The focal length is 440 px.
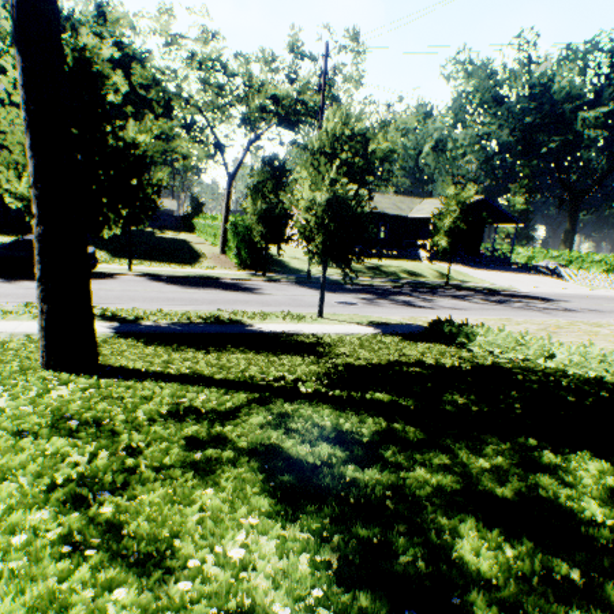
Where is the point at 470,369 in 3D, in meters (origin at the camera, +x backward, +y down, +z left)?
(-7.95, 1.18, -3.02)

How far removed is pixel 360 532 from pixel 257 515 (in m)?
0.69

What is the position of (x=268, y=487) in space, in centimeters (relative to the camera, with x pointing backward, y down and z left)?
(-304, 132, 28)

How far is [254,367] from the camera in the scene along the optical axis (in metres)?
7.64

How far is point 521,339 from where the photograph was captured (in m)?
10.3

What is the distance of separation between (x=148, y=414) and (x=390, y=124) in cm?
6967

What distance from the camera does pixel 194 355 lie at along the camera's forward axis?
28.3ft

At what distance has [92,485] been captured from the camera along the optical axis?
9.94 ft

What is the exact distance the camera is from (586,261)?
2287 inches

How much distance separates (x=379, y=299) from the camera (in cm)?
2098

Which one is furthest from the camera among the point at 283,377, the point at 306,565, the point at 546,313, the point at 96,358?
the point at 546,313

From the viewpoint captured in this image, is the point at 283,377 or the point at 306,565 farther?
the point at 283,377

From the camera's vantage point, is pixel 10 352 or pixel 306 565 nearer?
pixel 306 565

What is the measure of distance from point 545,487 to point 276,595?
231 centimetres

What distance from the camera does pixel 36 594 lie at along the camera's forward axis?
1962 mm

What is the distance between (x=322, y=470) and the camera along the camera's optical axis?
10.8 feet

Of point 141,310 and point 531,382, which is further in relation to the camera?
point 141,310

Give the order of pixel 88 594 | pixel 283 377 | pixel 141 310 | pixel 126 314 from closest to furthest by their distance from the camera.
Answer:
1. pixel 88 594
2. pixel 283 377
3. pixel 126 314
4. pixel 141 310

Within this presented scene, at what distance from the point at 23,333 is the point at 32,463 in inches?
324

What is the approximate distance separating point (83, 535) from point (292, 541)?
124 cm

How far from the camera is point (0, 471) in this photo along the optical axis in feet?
10.6

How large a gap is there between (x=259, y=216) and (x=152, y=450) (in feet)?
69.6

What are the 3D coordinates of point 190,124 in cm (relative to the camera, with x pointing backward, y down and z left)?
(-2666, -1028, 669)
